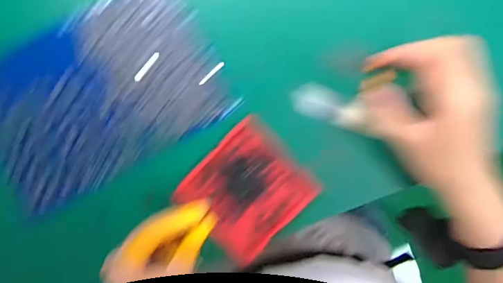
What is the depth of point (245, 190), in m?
0.402
